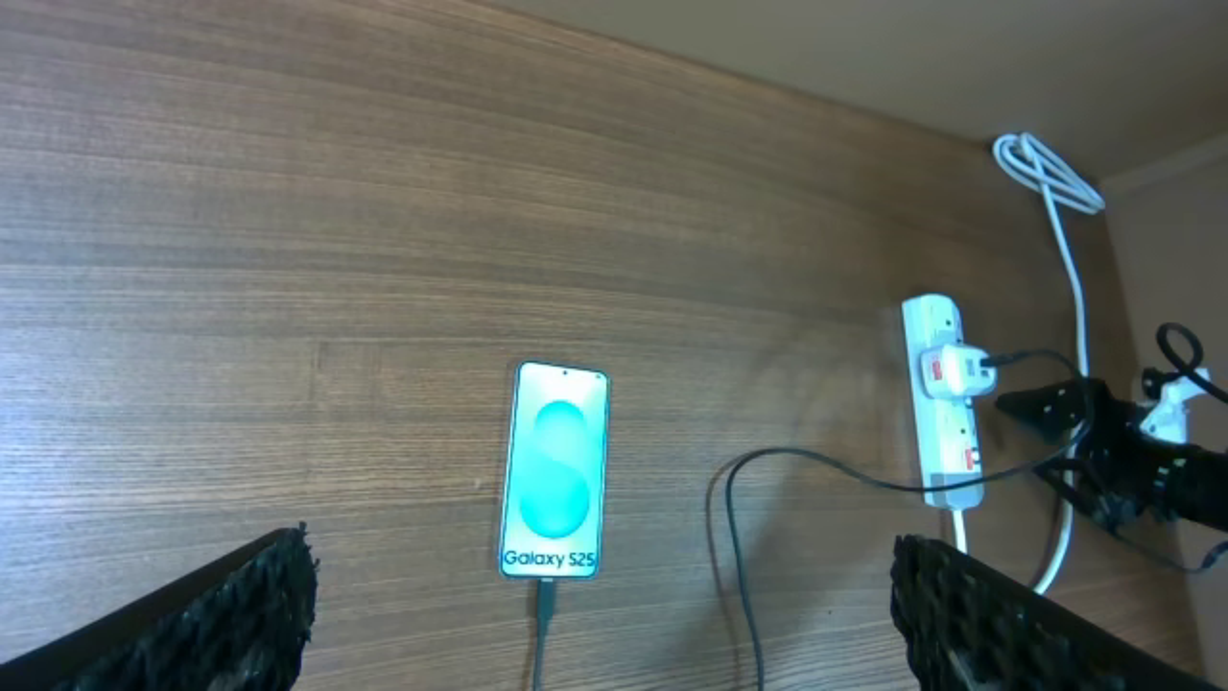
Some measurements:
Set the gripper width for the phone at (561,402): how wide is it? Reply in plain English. My estimate is 6.9 centimeters.
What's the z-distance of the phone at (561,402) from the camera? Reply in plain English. Approximately 44.8 centimeters.
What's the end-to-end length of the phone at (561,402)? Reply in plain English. Around 14.4 centimeters, longest side.
